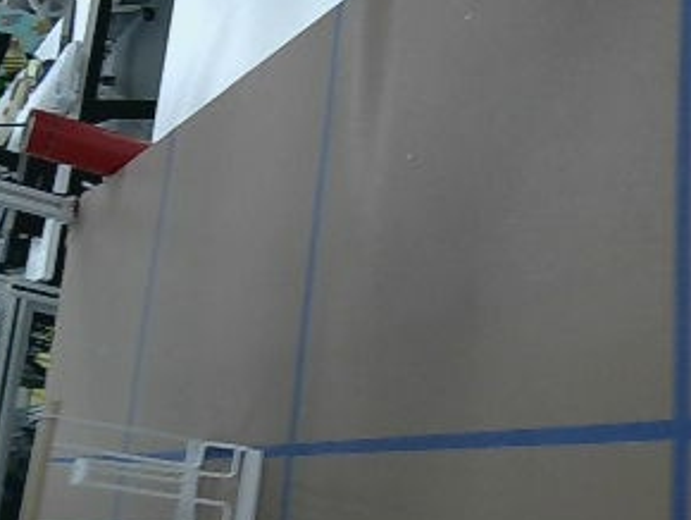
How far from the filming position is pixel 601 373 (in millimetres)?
668

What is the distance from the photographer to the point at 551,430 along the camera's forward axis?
69.3 centimetres

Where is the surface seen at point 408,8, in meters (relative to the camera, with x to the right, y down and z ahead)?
(0.052, -0.212, 0.948)

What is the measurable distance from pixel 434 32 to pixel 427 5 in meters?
0.03

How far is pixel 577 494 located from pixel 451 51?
0.38 metres

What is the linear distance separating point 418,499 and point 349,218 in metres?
0.27

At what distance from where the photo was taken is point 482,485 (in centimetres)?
73.6

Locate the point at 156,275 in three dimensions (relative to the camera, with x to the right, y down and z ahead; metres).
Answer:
(-0.235, 0.019, 1.347)

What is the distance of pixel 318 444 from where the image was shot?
3.078 ft

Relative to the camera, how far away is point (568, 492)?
0.67m

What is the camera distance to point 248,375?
3.504ft

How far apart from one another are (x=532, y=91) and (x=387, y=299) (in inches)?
7.97

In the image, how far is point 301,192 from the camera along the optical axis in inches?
41.35

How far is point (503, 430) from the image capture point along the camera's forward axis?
732 mm

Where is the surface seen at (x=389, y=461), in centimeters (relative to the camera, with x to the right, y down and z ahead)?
(3.3, 15.3, 83.5)

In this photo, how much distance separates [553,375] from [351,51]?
427 mm

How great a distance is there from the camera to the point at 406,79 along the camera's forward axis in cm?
92.9

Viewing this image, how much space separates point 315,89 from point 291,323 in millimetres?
227
